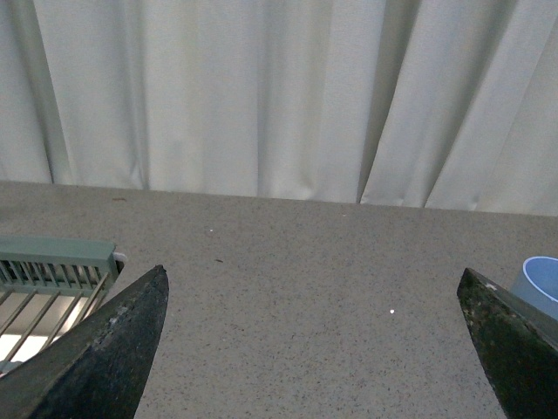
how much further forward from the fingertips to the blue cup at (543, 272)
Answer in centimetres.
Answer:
24
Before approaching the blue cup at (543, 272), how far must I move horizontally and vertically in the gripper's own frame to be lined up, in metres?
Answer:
0.30 right, then 0.20 down
